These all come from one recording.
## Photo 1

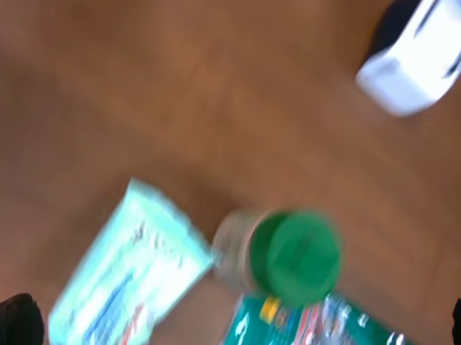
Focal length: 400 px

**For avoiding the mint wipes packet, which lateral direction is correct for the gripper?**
right

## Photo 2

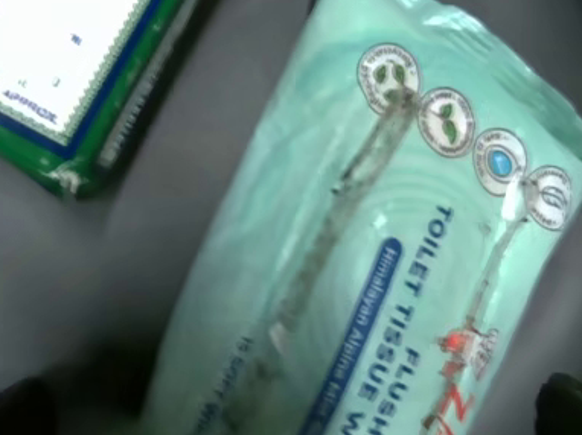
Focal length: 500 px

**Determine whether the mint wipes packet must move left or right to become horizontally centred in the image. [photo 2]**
left

